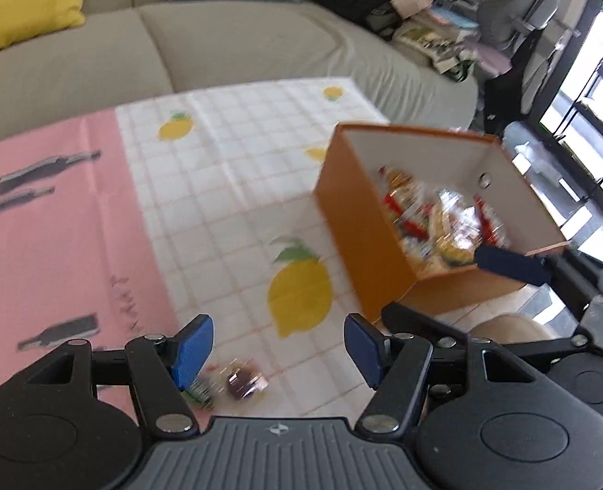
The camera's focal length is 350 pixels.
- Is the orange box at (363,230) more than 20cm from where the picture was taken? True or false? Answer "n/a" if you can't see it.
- True.
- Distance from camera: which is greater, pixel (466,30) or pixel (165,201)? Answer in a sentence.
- Between pixel (466,30) and pixel (165,201), the object deeper in the scene is pixel (466,30).
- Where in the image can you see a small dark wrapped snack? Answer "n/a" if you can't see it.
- (241,383)
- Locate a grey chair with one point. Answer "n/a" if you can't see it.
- (516,18)
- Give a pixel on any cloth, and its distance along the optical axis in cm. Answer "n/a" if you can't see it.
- (206,187), 44.5cm
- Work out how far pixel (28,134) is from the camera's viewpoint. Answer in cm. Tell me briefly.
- The scene depth at pixel (28,134) is 43.8cm.
